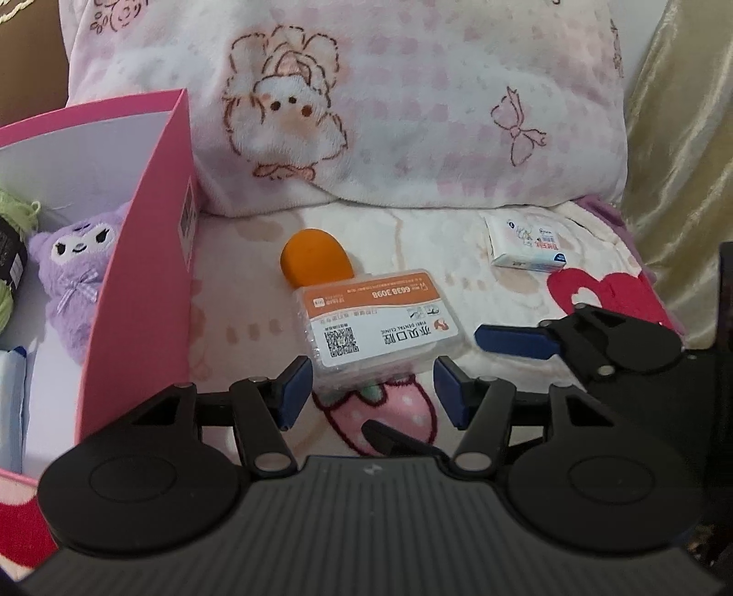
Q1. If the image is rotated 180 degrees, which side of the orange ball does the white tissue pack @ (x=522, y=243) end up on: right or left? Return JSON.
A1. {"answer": "left"}

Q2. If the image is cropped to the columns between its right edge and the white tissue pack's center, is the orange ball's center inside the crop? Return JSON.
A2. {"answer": "no"}

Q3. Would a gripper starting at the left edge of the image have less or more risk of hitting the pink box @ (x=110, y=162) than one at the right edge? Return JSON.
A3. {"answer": "more"}

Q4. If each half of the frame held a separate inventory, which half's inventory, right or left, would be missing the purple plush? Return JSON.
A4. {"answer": "right"}

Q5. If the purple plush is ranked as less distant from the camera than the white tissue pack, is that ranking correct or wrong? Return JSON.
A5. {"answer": "correct"}

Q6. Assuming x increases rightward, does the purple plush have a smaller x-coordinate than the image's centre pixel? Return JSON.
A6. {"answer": "yes"}

